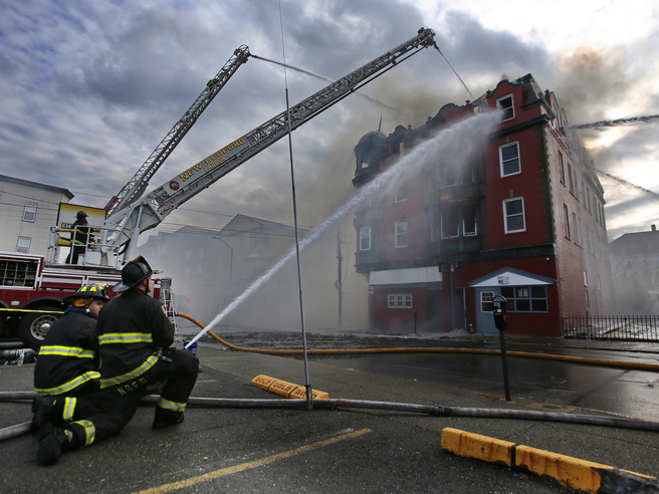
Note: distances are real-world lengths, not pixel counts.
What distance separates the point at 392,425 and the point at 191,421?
2.08 metres

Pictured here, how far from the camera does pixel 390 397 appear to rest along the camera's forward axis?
4.94 meters

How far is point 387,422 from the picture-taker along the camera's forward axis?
3.87m

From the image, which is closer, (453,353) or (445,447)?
(445,447)

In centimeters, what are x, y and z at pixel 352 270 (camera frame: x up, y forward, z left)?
(-271, 4282, -266)

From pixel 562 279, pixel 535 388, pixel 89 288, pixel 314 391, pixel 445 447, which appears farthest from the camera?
pixel 562 279

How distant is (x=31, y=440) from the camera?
329 cm

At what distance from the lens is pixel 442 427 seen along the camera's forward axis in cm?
366

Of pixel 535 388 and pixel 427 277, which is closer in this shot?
pixel 535 388

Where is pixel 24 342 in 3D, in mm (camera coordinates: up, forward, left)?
(-2296, 8941, 7313)

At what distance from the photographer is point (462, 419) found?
390cm

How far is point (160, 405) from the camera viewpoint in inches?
144

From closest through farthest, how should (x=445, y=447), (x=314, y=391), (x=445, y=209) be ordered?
(x=445, y=447)
(x=314, y=391)
(x=445, y=209)

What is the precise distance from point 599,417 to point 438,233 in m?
16.4

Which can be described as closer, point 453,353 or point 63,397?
point 63,397

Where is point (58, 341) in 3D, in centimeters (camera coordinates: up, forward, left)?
(-87, 342, 249)

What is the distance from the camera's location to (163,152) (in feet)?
49.6

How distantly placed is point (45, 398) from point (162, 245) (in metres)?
58.6

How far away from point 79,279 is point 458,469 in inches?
414

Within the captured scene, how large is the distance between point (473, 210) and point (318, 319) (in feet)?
64.8

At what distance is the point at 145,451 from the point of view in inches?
121

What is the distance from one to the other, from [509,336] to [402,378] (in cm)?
1151

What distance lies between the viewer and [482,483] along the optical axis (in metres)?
2.54
